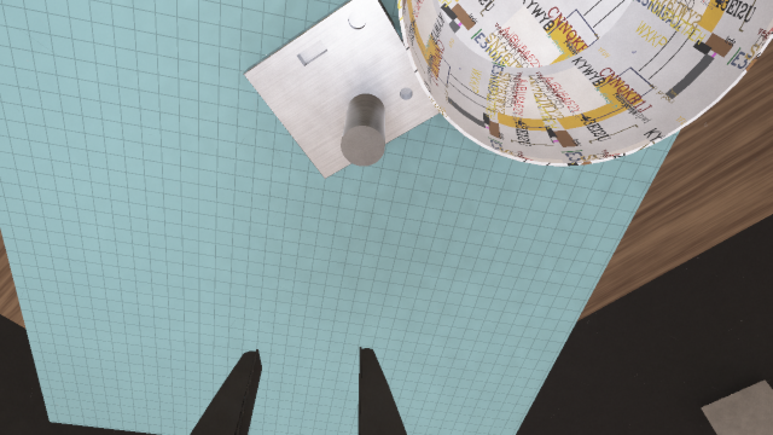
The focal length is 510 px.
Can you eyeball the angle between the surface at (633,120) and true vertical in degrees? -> 6 deg
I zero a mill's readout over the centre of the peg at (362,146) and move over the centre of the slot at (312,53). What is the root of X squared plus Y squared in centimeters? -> 4.5 centimetres
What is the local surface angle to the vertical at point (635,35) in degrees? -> 19 deg
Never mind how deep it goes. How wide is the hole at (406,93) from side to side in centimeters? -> 0.8 centimetres
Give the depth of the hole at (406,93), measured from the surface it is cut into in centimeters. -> 0.9 centimetres
